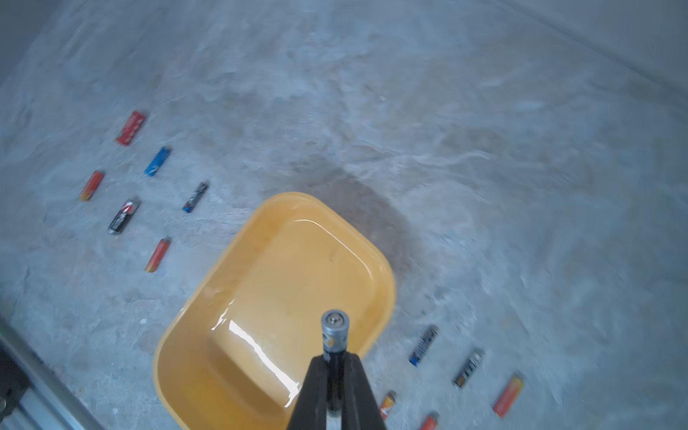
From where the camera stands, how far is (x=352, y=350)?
0.265 meters

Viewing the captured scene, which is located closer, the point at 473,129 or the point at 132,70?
the point at 473,129

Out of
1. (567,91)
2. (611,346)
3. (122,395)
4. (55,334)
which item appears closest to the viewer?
(611,346)

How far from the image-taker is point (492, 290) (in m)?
0.278

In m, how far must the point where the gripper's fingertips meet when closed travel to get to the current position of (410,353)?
0.224

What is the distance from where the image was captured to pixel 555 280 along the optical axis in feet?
0.890

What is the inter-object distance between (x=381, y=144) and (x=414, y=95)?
74 mm

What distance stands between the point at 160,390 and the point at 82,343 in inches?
7.19

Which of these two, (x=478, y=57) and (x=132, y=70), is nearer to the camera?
(x=478, y=57)

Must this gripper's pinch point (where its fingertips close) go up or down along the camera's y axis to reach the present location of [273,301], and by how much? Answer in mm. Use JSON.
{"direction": "down", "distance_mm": 36}

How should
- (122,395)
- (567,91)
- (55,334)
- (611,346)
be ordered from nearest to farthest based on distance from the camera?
1. (611,346)
2. (567,91)
3. (122,395)
4. (55,334)

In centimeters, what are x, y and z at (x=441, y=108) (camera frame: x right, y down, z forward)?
(13.6, -13.9, 30.5)

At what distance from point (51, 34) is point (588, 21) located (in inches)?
30.68

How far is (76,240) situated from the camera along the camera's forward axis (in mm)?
351

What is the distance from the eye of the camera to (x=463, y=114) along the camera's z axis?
30.0 cm

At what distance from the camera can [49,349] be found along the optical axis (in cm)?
33.6

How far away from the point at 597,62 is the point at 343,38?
0.309 meters

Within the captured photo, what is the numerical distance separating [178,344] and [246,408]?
109mm

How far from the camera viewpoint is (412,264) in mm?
291

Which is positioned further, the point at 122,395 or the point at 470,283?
the point at 122,395

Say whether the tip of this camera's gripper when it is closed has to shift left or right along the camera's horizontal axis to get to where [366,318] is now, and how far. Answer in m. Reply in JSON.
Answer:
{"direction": "right", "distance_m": 0.037}

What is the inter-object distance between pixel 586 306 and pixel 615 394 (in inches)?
3.41

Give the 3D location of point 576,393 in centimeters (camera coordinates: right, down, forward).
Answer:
(26.2, 16.6, 25.8)

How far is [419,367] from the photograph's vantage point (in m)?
0.279

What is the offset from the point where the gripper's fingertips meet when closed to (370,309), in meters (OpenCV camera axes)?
(0.042, 0.040, 0.188)

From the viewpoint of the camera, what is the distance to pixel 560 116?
286mm

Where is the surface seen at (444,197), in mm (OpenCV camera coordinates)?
(136, -33, 294)
